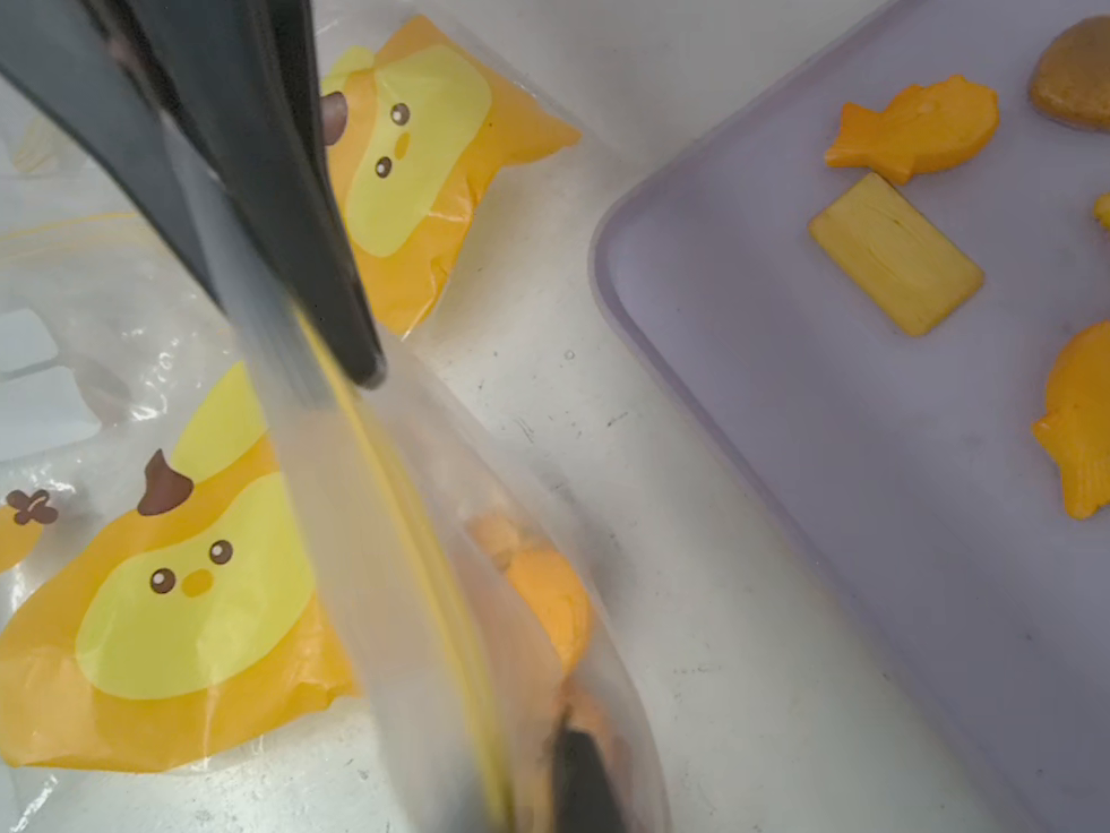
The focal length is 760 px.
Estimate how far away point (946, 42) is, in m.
0.336
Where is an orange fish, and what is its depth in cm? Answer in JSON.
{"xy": [934, 125], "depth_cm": 30.1}
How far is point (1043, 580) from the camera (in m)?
0.249
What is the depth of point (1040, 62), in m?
0.319
